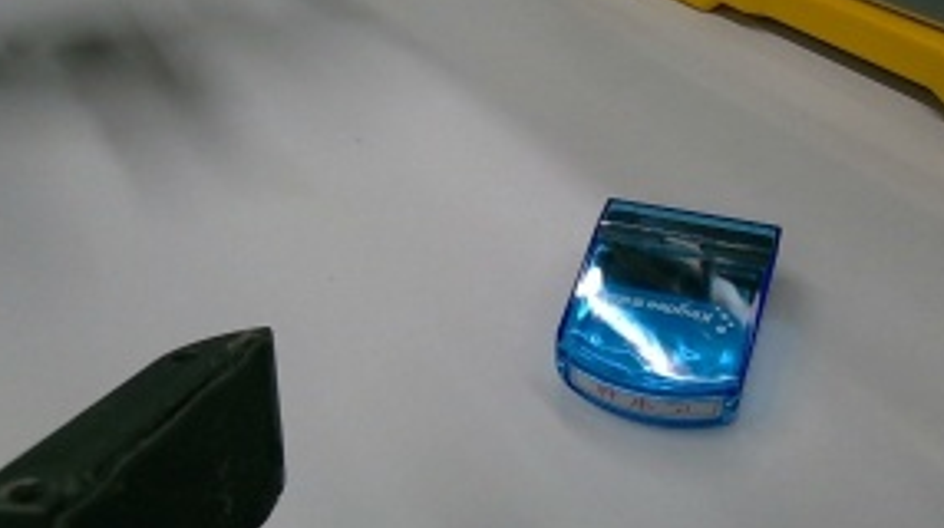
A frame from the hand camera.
Operator: How wide do my fingers need to spread to hold the small blue box, in cm? Leave out the unit.
Robot: 4.6
Operator: Camera-to-small blue box range, in cm? Leave out the unit.
Robot: 17.7
